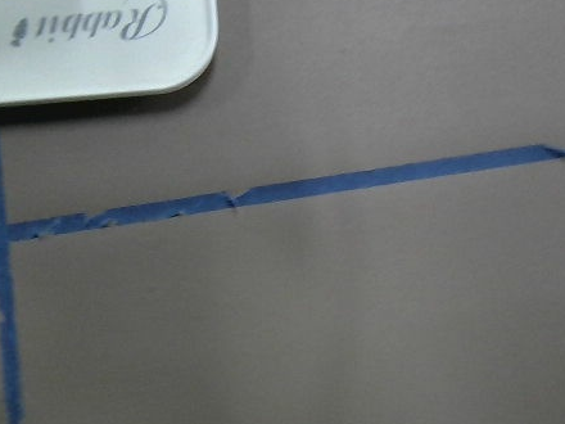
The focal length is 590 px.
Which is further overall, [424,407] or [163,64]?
[163,64]

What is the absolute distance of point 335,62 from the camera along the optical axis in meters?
0.34

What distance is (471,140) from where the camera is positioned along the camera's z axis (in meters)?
0.33

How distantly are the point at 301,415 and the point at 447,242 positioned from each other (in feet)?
0.41

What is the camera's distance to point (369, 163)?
33.7cm

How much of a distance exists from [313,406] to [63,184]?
188 mm

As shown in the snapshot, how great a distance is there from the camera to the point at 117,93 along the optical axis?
340 millimetres

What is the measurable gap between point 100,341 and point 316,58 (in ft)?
0.66

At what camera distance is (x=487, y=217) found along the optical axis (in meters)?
0.33

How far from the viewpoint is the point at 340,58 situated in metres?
0.34

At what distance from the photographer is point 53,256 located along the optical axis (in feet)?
1.13

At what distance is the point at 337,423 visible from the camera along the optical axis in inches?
12.66

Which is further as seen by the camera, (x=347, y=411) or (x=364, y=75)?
(x=364, y=75)

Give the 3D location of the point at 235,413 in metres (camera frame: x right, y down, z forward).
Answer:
(-0.025, 0.110, 0.326)

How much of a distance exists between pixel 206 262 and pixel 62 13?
6.56 inches

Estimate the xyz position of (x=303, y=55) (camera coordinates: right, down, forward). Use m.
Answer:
(0.013, -0.091, 0.347)

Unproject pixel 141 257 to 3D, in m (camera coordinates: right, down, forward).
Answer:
(-0.078, 0.026, 0.340)

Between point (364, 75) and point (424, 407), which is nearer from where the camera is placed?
point (424, 407)

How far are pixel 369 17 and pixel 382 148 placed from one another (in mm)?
78

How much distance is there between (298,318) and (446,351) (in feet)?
0.28

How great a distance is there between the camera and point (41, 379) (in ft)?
1.10
